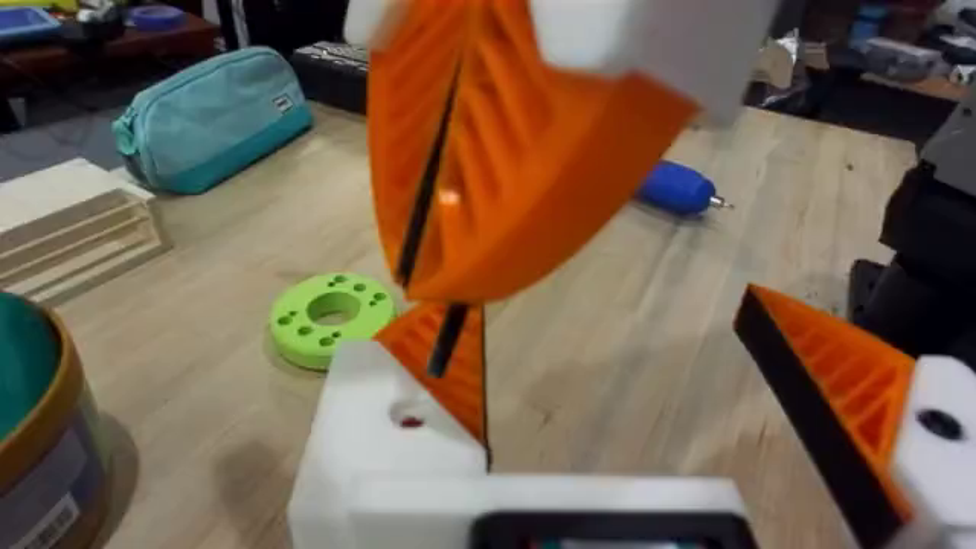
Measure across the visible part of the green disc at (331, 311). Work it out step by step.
True size ≈ 8.7 cm
Opposite edges: (277, 350), (375, 282)
Apparent size = √((375 - 277)² + (350 - 282)²) = 119 px
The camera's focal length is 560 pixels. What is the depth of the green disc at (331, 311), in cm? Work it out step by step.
Depth = focal length × true size / apparent size = 560 × 8.7 / 119 = 40.9 cm
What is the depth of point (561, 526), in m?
0.095
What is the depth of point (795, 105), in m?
1.088
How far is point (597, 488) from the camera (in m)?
0.101
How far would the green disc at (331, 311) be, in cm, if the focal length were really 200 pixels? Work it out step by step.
Depth = focal length × true size / apparent size = 200 × 8.7 / 119 = 14.6 cm
